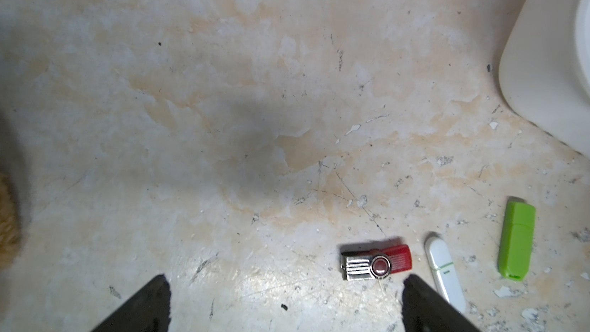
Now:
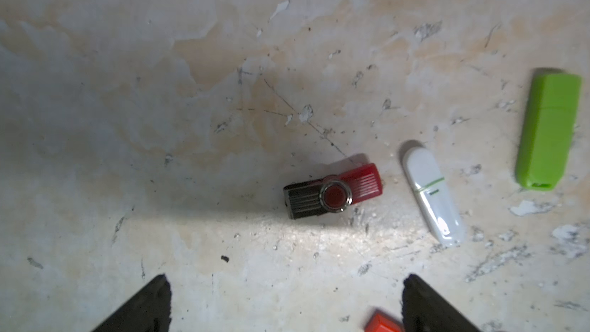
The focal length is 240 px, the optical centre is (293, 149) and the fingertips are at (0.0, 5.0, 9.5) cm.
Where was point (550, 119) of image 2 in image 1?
[518, 232]
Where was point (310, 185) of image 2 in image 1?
[361, 254]
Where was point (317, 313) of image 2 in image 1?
out of view
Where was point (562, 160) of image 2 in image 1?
[527, 260]
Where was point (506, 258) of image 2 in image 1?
[492, 329]
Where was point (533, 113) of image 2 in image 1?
[508, 225]
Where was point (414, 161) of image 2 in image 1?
[433, 247]
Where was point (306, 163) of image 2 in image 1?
[358, 237]
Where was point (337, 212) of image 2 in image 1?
[378, 278]
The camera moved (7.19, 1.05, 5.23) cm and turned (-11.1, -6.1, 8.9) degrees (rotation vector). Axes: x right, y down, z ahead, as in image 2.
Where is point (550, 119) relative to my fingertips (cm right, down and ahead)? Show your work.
Same point in image 1: (518, 232)
Lens distortion: small, but non-square pixels can throw off triangulation
Estimated depth ≈ 12.5 cm
Right of the camera = (x − centre x) × depth / focal length = (550 − 293) × 12.5 / 240 = 13.4 cm
Down from the camera = (y − centre y) × depth / focal length = (119 − 149) × 12.5 / 240 = -1.6 cm
Offset = (right, down, depth) − fingertips = (13.4, -1.6, 12.5) − (0.0, 5.0, 9.5) = (13.4, -6.6, 3.0) cm
Between the fingers? no
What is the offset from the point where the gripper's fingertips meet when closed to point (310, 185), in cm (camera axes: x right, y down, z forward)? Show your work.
Same point in image 1: (361, 254)
Lens distortion: small
Corrected for the turn = (361, 254) rotated by (11.1, 6.1, -8.9) degrees = (396, 192)
Disparity in x = 396 − 310 = 86 px
Pixels from centre = 396 − 293 = 103 px
Depth = (focal length × move right − pixels from centre × move ahead) / disparity = (240 × 7.19 − 103 × 5.23) / 86 = (1725.6 − 538.69) / 86 = 1186.91 / 86 = 13.8 cm
Right of the camera ≈ 1.0 cm
Down from the camera ≈ 1.9 cm
Offset = (right, down, depth) − fingertips = (1.0, 1.9, 13.8) − (0.0, 5.0, 9.5) = (1.0, -3.1, 4.3) cm
Between the fingers? no
